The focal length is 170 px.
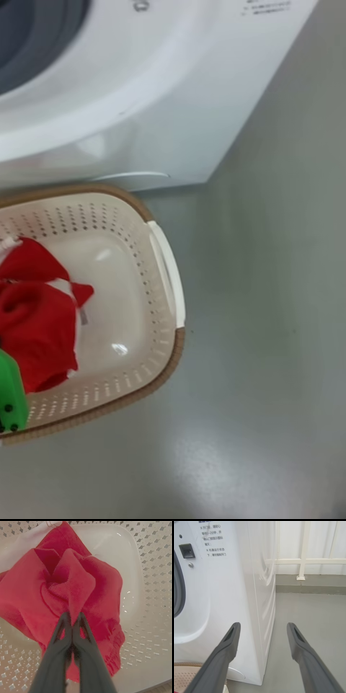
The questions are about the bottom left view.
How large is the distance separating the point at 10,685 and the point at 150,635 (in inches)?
6.80

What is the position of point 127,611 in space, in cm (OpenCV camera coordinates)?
(6.2, 0.7, 27.1)

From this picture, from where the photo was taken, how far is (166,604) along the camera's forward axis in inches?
8.57

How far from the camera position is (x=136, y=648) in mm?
224

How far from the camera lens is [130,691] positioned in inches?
6.96

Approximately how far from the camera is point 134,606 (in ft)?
0.860

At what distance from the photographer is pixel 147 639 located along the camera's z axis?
225mm

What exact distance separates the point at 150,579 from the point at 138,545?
49 millimetres

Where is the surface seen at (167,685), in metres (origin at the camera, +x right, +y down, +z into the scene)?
(0.075, 0.072, 0.173)

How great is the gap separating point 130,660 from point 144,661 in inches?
0.62

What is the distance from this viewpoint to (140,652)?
0.218 m

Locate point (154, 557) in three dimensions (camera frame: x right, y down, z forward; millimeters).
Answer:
(85, -63, 219)

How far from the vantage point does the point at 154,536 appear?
0.676 ft

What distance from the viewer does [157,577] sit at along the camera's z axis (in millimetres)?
224

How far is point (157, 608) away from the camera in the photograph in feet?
0.750
